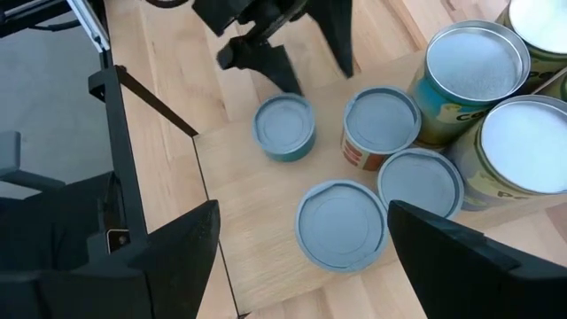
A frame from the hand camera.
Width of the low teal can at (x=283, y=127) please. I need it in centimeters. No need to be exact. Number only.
6

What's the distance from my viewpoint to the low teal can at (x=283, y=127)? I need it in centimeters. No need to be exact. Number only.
30

